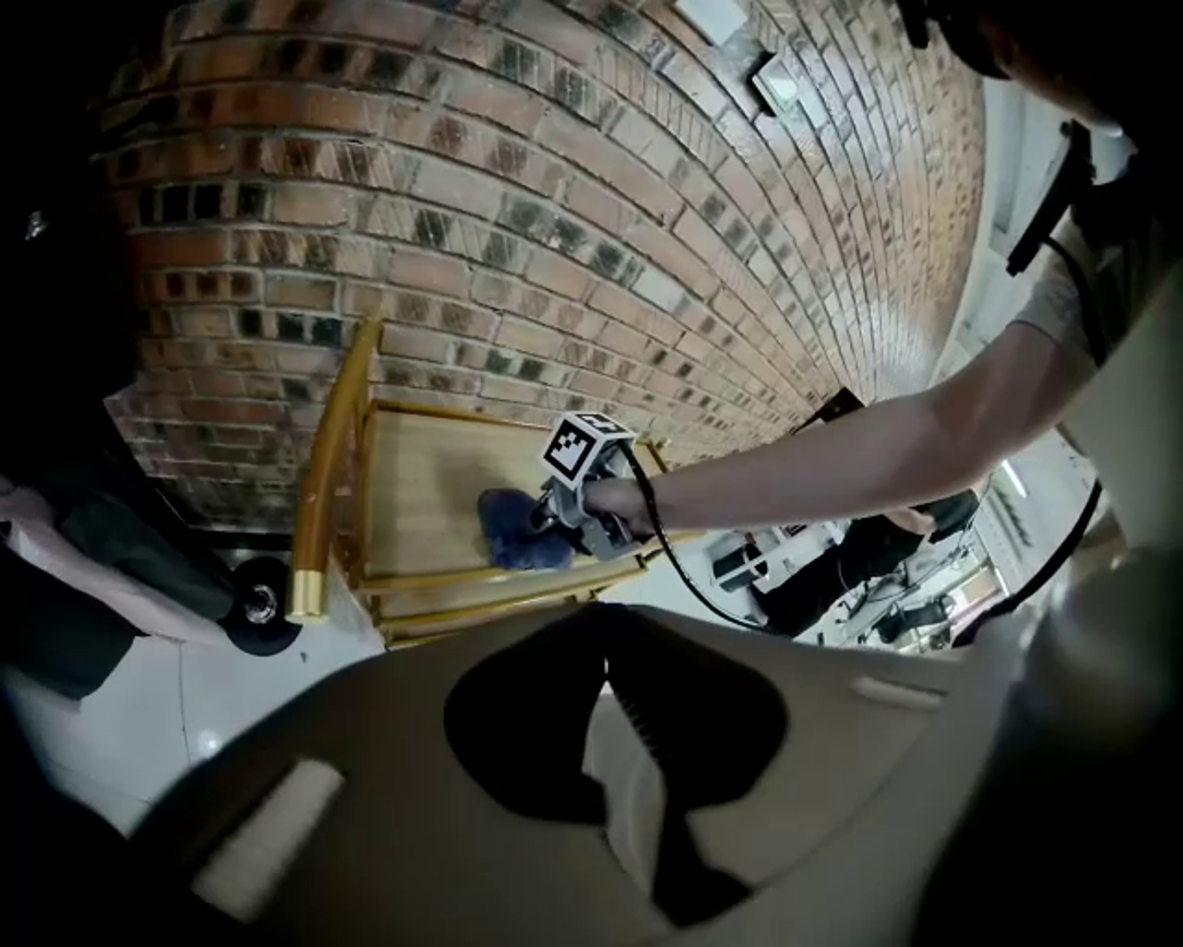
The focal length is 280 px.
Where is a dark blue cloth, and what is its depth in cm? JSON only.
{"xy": [514, 548], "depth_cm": 34.2}
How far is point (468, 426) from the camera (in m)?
0.46
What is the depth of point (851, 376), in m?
1.08
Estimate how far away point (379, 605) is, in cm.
37.9
